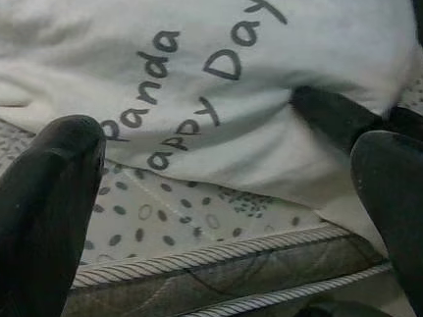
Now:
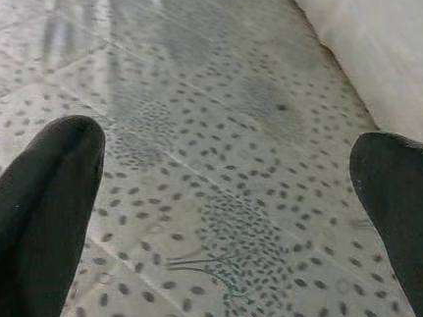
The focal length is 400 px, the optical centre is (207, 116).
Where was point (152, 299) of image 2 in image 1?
out of view
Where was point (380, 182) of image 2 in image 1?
on the gripper
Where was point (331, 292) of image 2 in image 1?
[128, 218]
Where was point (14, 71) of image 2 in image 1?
out of view
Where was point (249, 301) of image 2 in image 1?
hidden
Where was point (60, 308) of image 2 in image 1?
on the gripper
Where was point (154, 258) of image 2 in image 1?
out of view
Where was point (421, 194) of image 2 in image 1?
on the gripper
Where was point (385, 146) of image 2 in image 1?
on the gripper
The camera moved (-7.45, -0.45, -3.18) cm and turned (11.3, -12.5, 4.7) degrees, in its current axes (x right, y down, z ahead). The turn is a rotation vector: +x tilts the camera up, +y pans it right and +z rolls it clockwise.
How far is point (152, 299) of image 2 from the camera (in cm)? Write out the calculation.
Same point in image 1: out of view, so can't triangulate
Depth by eye ≈ 25.4 cm
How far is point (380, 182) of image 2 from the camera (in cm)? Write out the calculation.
Same point in image 1: it moves with the camera, so can't triangulate
Depth by eye ≈ 9.0 cm
